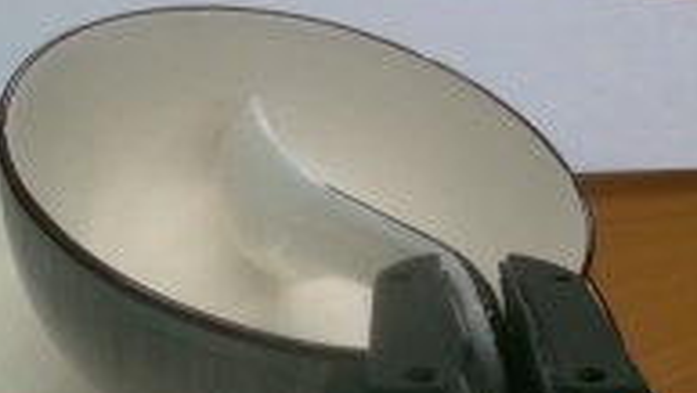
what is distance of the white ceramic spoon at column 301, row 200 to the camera approx. 16.7 cm
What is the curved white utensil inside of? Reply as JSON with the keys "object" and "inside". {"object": "spoon", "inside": "bowl"}
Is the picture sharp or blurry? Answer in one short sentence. The picture is somewhat blurry and lacks fine detail.
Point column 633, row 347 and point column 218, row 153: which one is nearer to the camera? point column 218, row 153
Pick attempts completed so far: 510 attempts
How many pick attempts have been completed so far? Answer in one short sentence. So far, 510 pick attempts have been completed.
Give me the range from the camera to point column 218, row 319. approx. 11.0 cm
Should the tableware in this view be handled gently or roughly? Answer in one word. Gently
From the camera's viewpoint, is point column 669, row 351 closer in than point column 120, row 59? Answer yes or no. no
